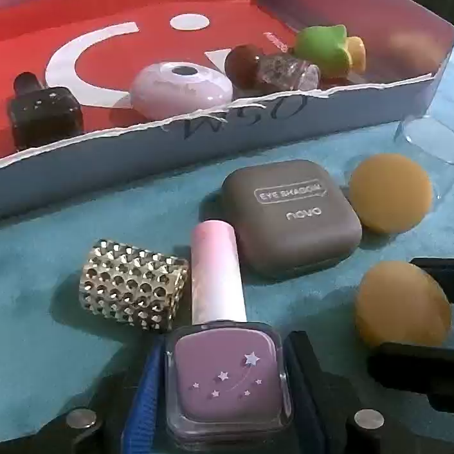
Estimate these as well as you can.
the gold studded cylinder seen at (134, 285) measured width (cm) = 3.2
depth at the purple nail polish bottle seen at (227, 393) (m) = 0.102
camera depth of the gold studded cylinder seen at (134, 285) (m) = 0.120
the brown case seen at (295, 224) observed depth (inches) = 5.6
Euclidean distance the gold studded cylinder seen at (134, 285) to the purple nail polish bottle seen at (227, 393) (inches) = 1.7
